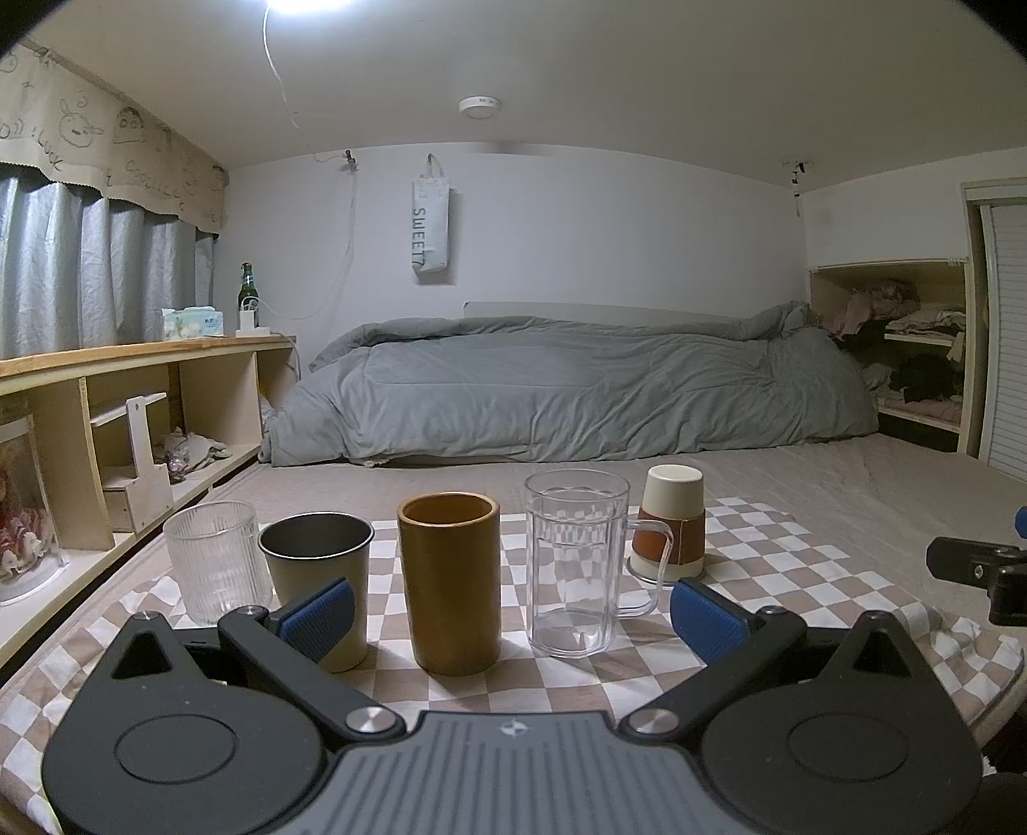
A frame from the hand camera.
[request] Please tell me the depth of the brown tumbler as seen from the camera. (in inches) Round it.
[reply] The range from the camera to the brown tumbler is 12 inches.
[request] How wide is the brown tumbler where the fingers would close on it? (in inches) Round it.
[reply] The brown tumbler is approximately 3 inches in width.
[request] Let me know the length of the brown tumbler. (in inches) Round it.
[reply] A ruler laid along the brown tumbler would read about 5 inches.
